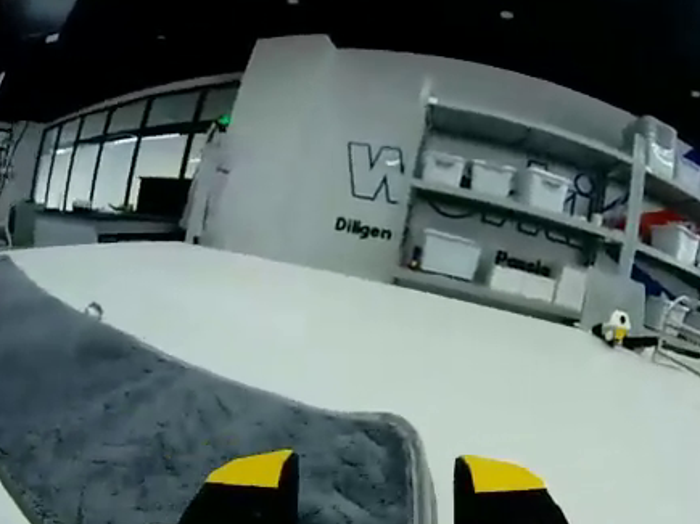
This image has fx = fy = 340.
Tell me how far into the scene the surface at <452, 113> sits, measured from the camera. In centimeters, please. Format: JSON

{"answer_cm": 201.7}

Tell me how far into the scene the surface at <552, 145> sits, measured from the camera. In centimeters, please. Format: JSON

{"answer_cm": 200.3}

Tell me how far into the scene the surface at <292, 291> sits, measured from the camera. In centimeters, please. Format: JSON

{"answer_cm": 62.7}

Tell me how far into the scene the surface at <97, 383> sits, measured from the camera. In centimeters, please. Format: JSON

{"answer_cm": 17.6}

